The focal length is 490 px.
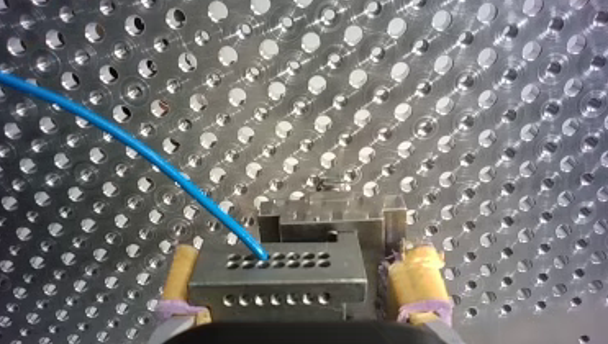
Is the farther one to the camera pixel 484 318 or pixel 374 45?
pixel 484 318

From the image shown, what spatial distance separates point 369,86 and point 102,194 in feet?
0.546

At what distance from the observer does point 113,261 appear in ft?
1.015

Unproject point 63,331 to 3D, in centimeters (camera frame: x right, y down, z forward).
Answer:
(-16.5, 10.9, 33.3)

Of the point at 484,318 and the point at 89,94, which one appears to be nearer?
the point at 89,94

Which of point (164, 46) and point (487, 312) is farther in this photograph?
point (487, 312)

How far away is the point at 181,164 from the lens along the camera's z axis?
282mm

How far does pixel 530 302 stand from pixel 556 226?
56mm

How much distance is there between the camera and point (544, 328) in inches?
12.85

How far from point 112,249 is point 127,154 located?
0.066 metres

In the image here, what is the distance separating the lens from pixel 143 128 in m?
0.274

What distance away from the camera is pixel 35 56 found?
0.844 feet

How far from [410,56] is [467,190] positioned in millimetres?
87

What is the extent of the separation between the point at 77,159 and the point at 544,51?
0.845 ft

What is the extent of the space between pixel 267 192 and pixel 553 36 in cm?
17.0

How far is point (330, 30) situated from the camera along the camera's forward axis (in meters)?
0.251

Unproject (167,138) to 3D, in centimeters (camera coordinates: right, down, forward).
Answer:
(-7.6, -1.9, 27.6)

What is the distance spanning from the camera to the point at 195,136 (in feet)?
0.902

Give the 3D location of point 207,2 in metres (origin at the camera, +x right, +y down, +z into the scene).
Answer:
(-0.047, -0.083, 0.246)

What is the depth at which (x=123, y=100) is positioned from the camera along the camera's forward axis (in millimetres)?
267

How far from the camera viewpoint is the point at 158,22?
250mm
